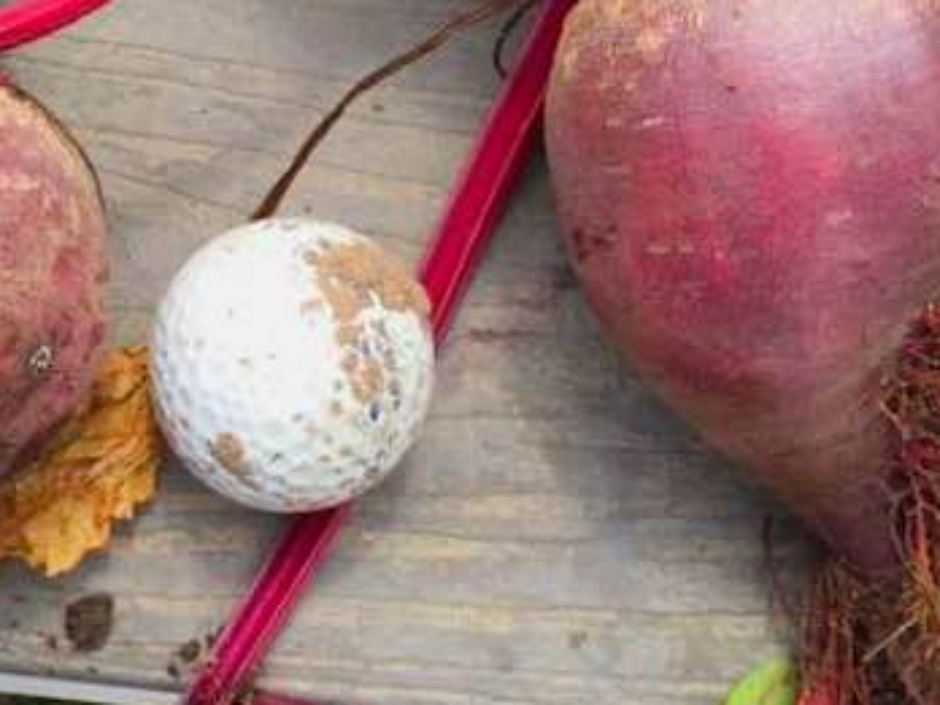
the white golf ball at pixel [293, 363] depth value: 16.4 inches
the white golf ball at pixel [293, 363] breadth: 1.7 inches
